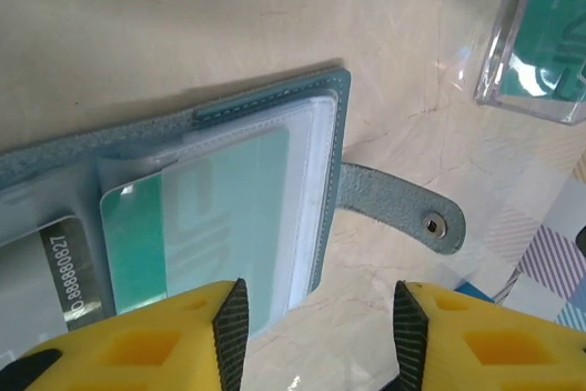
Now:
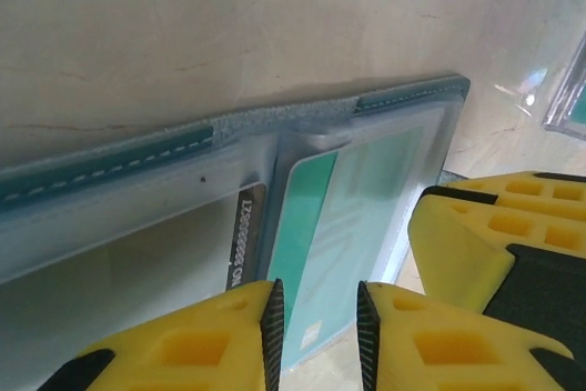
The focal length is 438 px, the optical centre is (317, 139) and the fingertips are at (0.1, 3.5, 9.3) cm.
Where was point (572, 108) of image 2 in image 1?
[502, 79]
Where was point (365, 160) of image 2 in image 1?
[211, 175]
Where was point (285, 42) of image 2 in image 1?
[73, 67]
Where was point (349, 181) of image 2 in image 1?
[196, 199]
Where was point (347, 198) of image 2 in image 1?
[202, 214]
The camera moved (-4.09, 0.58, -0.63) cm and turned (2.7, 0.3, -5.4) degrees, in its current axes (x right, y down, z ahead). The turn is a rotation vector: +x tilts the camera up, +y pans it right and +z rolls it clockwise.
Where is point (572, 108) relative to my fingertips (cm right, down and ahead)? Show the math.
Same point in image 1: (502, 79)
Lens distortion: small
Without the rotation = (502, 79) rotated by (-2.7, -0.3, 5.4) degrees = (502, 117)
Shift in x = 502 − 572 = -70 px
Pixels from centre = 502 − 317 = 185 px
Depth = (focal length × move right − pixels from centre × move ahead) ÷ shift = (438 × (-4.09) − 185 × (-0.63)) ÷ (-70) = (-1791.42 − (-116.55)) ÷ (-70) = -1674.87 ÷ (-70) = 23.9 cm
Right of the camera ≈ 14.1 cm
Down from the camera ≈ -1.7 cm
From the fingertips = (right, down, depth) − fingertips = (14.1, -1.7, 23.9) − (0.1, 3.5, 9.3) = (14.0, -5.2, 14.6) cm
Would closing now pinch that exact spot? no
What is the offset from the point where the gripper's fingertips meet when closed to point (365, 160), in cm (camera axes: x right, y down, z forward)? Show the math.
Same point in image 1: (211, 175)
Lens distortion: small
Without the rotation = (211, 175) rotated by (-2.7, -0.3, 5.4) degrees = (204, 186)
Shift in x = 204 − 365 = -161 px
Pixels from centre = 204 − 317 = -113 px
Depth = (focal length × move right − pixels from centre × move ahead) ÷ shift = (438 × (-4.09) − (-113) × (-0.63)) ÷ (-161) = (-1791.42 − 71.19) ÷ (-161) = -1862.61 ÷ (-161) = 11.6 cm
Right of the camera = (x − centre x) × depth ÷ focal length = (365 − 317) × 11.6 ÷ 438 = 1.3 cm
Down from the camera = (y − centre y) × depth ÷ focal length = (160 − 139) × 11.6 ÷ 438 = 0.6 cm
From the fingertips = (right, down, depth) − fingertips = (1.3, 0.6, 11.6) − (0.1, 3.5, 9.3) = (1.2, -2.9, 2.3) cm
Would closing now pinch that exact spot? no
